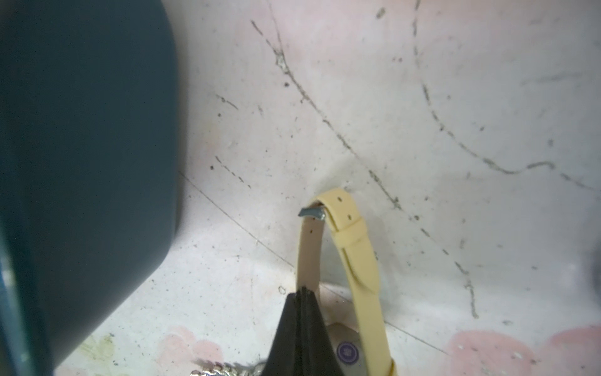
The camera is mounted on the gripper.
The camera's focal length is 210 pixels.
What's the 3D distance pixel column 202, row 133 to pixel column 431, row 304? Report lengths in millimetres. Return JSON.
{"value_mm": 130}
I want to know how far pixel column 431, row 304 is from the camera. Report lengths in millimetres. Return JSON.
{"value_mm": 98}
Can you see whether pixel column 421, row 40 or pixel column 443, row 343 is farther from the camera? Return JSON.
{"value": "pixel column 443, row 343"}
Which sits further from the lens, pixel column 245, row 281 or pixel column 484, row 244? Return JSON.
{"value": "pixel column 245, row 281"}
